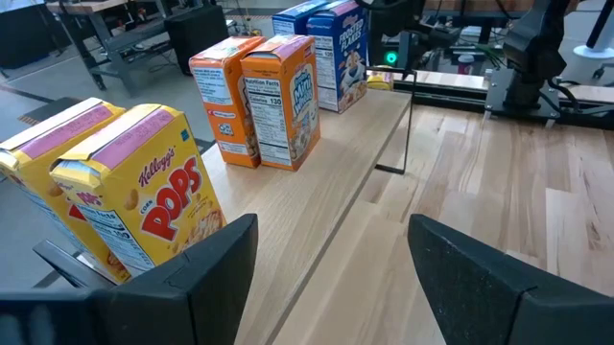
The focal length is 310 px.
Q: How much should the hand move up or down, in its own frame, to line up with the small blue cardboard cereal box @ (338, 24)?
(A) up 9.5cm
(B) down 9.5cm
A: (A)
Q: Determine the vertical component, in the gripper camera image, of the orange box @ (278, 65)'s offset from the gripper's pointing line.
(A) down 5.3cm
(B) up 5.3cm
A: (B)
Q: To center the gripper on the yellow box @ (130, 175), go left or right?
(A) right
(B) left
A: (B)
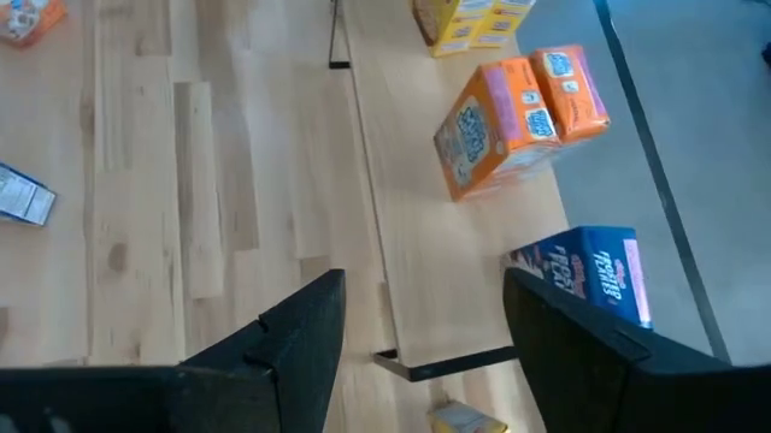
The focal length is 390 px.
Q: How much should the hand move up or down, in its own frame, to line up with the yellow box @ (494, 35)?
(A) down 9.1cm
(B) up 9.1cm
A: (B)
Q: To center the gripper on the small blue cardboard cereal box @ (584, 259), go left or right?
(A) right
(B) left
A: (A)
